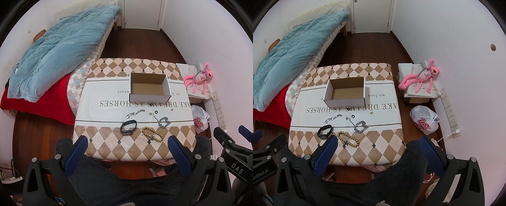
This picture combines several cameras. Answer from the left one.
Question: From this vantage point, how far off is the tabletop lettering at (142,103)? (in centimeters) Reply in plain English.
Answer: It's 44.0 centimetres away.

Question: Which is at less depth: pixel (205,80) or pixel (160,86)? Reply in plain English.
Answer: That's pixel (160,86).

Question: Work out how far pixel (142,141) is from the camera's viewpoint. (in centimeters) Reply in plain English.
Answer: Approximately 37.2 centimetres.

